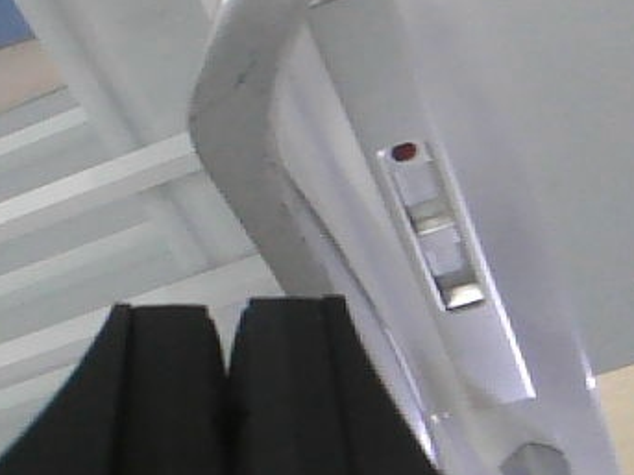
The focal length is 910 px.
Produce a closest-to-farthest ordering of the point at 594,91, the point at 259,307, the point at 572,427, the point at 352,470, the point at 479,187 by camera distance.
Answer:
1. the point at 352,470
2. the point at 259,307
3. the point at 479,187
4. the point at 572,427
5. the point at 594,91

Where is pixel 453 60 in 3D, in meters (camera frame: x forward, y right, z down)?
(0.313, 0.047, -0.061)

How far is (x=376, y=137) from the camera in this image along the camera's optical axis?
315 mm

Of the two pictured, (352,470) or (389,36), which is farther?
(389,36)

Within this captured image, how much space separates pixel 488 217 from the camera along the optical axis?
35.3cm

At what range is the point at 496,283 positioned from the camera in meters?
0.372

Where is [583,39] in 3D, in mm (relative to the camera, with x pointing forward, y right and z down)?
(1910, 545, -409)

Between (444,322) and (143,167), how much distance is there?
13.4cm

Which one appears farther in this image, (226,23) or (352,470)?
(226,23)

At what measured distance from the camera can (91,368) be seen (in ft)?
0.328

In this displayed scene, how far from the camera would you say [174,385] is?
0.099 metres

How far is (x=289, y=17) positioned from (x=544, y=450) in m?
0.268

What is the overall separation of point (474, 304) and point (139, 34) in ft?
0.550

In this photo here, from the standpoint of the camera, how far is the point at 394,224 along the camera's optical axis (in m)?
0.343

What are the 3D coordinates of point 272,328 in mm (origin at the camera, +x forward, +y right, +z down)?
(107, -5, 10)

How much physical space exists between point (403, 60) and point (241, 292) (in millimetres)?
141

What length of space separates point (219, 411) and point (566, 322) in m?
0.318

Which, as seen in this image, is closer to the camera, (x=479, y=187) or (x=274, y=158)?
(x=274, y=158)

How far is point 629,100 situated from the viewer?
1.735m

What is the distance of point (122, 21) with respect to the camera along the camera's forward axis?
31.6cm

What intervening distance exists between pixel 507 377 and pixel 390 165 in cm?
12.4

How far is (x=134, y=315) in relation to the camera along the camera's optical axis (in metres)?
0.110

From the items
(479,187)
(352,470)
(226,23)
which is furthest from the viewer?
(479,187)
